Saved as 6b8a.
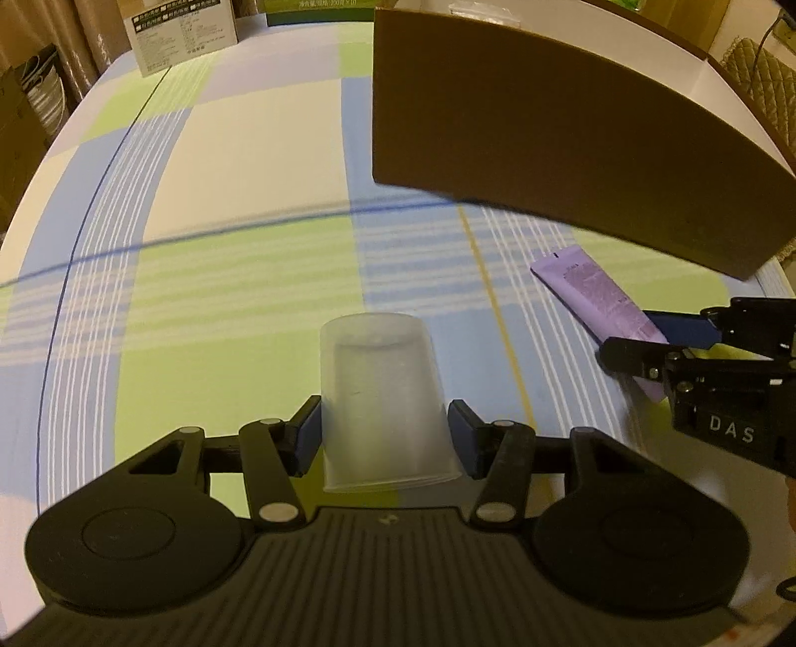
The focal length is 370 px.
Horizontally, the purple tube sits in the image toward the right.
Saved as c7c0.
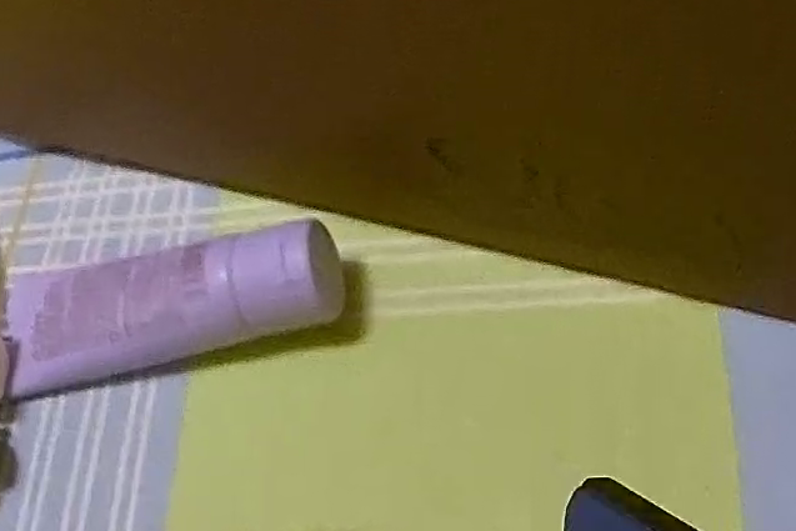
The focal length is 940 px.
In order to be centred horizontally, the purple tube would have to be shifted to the right.
